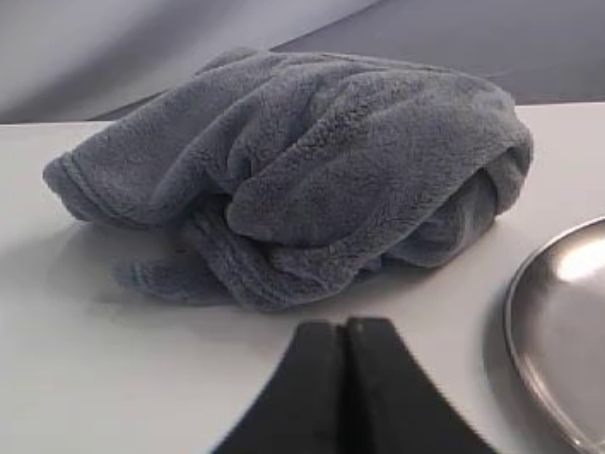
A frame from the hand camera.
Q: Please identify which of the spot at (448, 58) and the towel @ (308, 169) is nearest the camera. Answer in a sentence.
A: Comparing the spot at (448, 58) with the towel @ (308, 169), the nearer to the camera is the towel @ (308, 169).
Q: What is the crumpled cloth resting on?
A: A white tabletop
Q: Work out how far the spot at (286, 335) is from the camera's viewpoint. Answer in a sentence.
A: In this image, the depth of the spot at (286, 335) is roughly 17.3 inches.
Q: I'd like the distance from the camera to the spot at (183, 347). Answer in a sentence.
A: The spot at (183, 347) is at a depth of 17.3 inches.
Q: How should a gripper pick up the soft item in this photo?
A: Pinch a raised fold of the fabric firmly and lift it slowly.
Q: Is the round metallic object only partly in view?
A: Yes, it's cut off
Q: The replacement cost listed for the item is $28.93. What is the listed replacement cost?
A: $28.93
